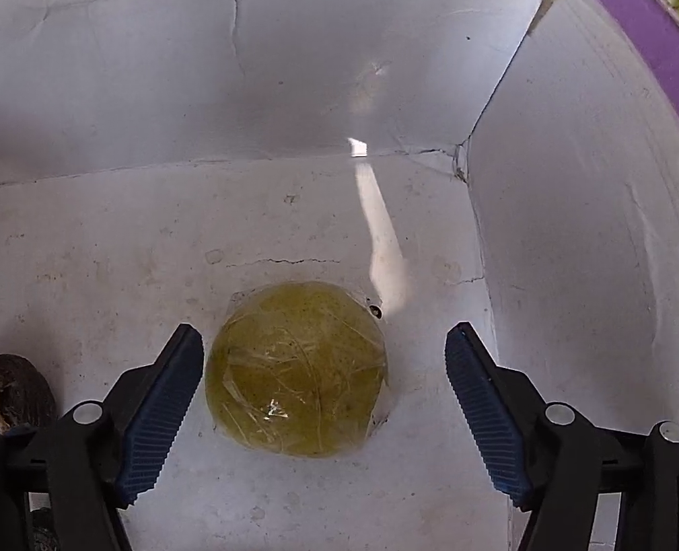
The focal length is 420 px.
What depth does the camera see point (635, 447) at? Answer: 6.9 cm.
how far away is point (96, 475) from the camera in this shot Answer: 5.9 cm.
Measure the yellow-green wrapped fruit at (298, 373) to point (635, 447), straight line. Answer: 8.9 cm.
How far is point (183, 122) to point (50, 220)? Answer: 7.3 cm.
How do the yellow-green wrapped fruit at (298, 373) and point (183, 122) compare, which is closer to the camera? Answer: The yellow-green wrapped fruit at (298, 373).
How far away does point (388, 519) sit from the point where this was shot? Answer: 12.8 cm.
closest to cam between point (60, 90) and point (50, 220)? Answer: Point (60, 90).
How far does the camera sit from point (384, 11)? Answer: 10.2 cm.
